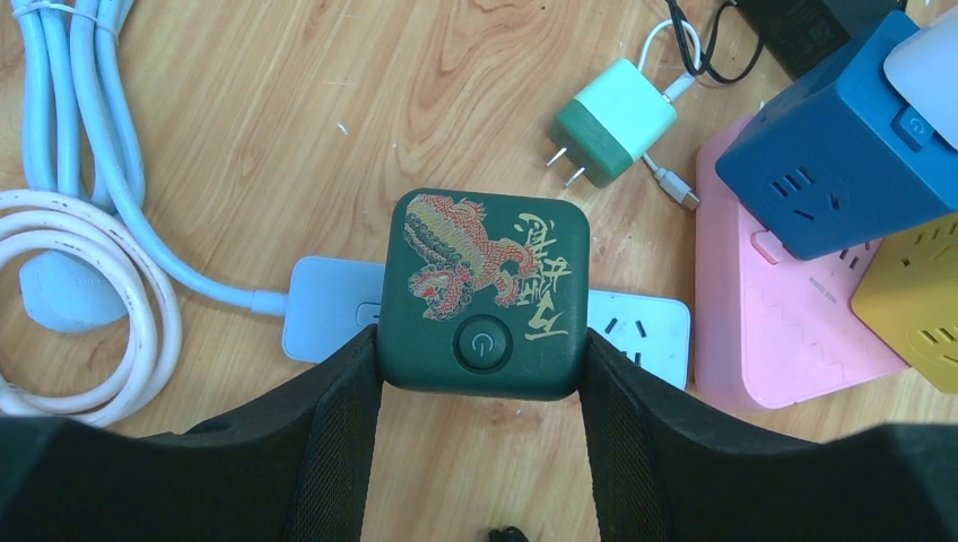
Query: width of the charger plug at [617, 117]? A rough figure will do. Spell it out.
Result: five centimetres
